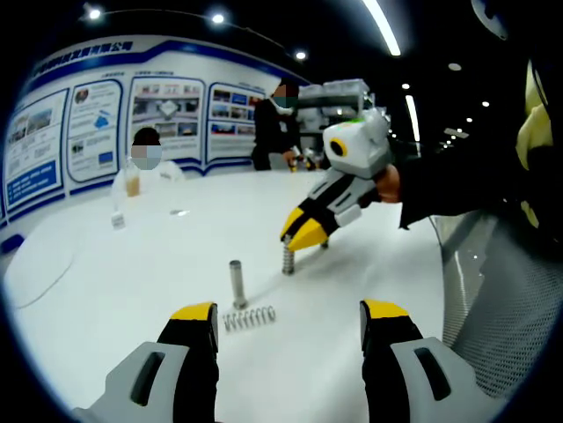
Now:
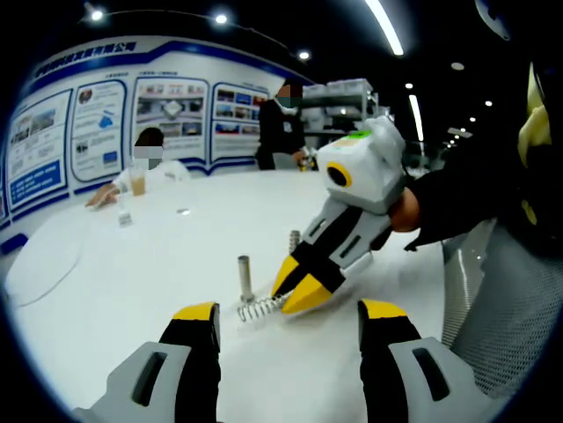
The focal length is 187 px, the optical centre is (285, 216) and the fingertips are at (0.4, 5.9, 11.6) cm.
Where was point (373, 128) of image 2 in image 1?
[365, 116]
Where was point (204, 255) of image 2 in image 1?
[197, 258]
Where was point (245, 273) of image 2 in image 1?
[237, 279]
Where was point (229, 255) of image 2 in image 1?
[222, 258]
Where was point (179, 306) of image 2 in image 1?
[177, 306]
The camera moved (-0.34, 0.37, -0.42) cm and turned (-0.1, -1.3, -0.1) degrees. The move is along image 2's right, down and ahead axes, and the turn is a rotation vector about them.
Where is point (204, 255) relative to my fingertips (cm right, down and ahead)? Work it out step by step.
In image 1: (197, 258)
Lens distortion: small
With the camera's turn undone = (197, 258) rotated by (0.1, 1.3, 0.1) degrees = (202, 257)
Disparity in x = 202 - 204 = -2 px, too small to triangulate
Estimated depth ~ 27.8 cm
Right of the camera ~ -13.1 cm
Down from the camera ~ 6.3 cm
From the fingertips = (right, down, depth) - fingertips = (-13.1, 6.3, 27.8) - (0.4, 5.9, 11.6) = (-13.5, 0.4, 16.2) cm
Would closing now pinch that exact spot? no
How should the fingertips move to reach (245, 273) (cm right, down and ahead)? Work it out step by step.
In image 1: (237, 279)
Lens distortion: small
With the camera's turn undone = (237, 279) rotated by (0.1, 1.3, 0.1) degrees = (241, 278)
Disparity in y = 278 - 273 = 5 px, too small to triangulate
Estimated depth ~ 17.9 cm
Right of the camera ~ -4.0 cm
Down from the camera ~ 5.8 cm
From the fingertips = (right, down, depth) - fingertips = (-4.0, 5.8, 17.9) - (0.4, 5.9, 11.6) = (-4.4, -0.1, 6.3) cm
Would closing now pinch that exact spot? no
